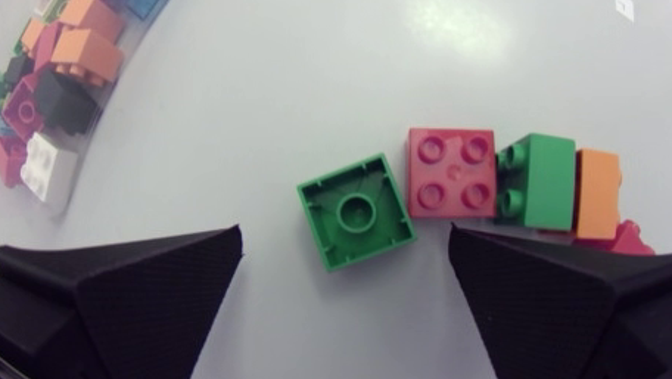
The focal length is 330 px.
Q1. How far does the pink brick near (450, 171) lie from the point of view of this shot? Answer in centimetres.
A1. About 10.9 cm

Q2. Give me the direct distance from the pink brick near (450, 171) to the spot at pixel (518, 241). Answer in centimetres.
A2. About 4.3 cm

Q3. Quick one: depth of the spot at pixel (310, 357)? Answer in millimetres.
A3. About 130 mm

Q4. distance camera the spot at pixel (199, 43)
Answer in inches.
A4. About 5.9 in

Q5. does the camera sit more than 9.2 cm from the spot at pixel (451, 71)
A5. Yes

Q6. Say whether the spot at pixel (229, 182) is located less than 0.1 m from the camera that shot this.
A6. No

